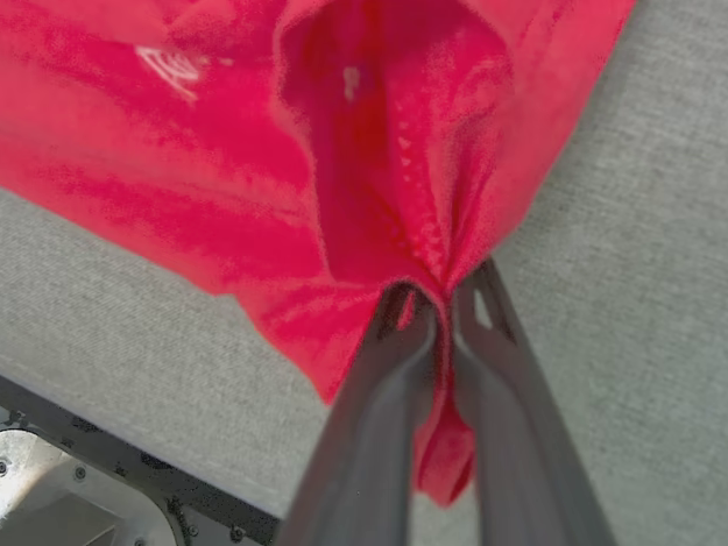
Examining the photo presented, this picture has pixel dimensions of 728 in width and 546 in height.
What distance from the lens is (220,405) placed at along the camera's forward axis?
16.7 cm

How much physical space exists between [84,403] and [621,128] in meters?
0.170

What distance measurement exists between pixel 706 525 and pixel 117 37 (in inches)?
7.52

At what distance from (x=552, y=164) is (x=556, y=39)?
0.094ft

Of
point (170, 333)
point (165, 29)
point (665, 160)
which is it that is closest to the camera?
point (665, 160)

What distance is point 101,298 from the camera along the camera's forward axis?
0.174m

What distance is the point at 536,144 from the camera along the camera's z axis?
0.412ft

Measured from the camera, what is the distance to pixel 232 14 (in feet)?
0.448

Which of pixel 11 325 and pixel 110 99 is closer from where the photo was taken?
pixel 110 99

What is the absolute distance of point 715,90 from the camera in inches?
4.61

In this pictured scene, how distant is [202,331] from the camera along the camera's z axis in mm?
165

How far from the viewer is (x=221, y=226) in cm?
15.2

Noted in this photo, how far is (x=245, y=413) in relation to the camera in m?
0.165

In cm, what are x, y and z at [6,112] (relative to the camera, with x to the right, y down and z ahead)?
(-9.7, -4.4, 16.2)

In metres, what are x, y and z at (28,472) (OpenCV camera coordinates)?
(-0.242, 0.143, 0.451)

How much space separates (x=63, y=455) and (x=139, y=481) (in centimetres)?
6.3

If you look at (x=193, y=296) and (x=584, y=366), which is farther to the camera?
(x=193, y=296)

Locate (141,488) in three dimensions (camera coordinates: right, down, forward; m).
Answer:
(-0.152, 0.148, 0.425)

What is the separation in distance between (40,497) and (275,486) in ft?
1.187

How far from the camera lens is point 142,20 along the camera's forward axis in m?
0.148

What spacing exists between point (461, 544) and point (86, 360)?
4.69 inches

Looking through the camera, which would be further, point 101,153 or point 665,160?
point 101,153

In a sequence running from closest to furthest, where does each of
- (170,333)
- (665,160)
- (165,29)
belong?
1. (665,160)
2. (165,29)
3. (170,333)
